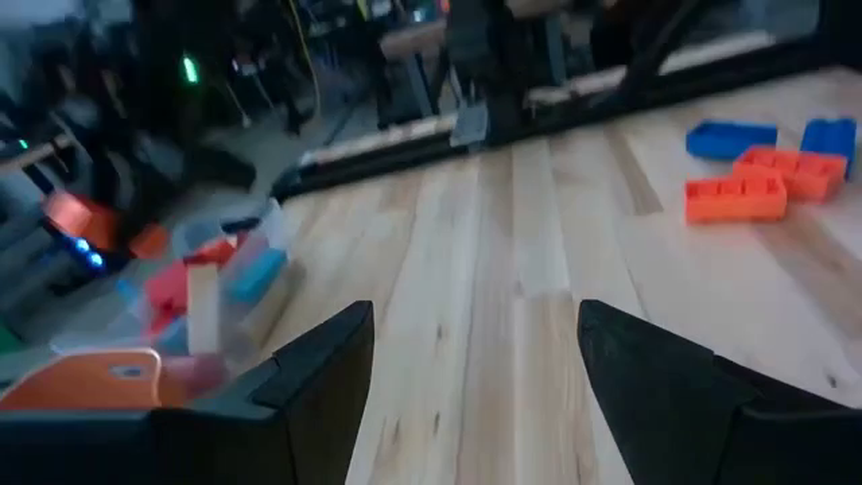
- width of the small orange-red block @ (722,200): 3 cm.
